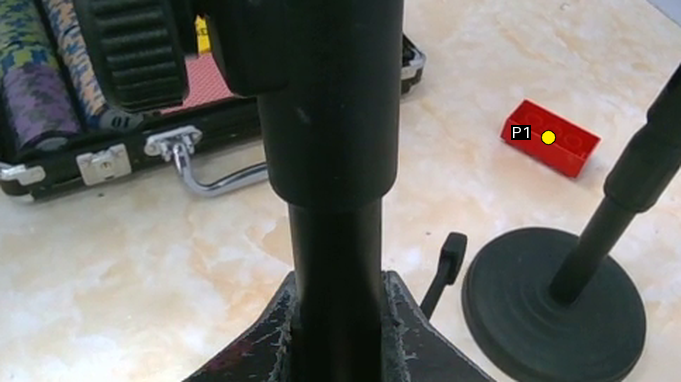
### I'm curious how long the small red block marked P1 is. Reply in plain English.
The longest measurement of the small red block marked P1 is around 66 mm.

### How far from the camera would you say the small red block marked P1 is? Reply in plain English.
From the viewpoint of this photo, the small red block marked P1 is 445 mm away.

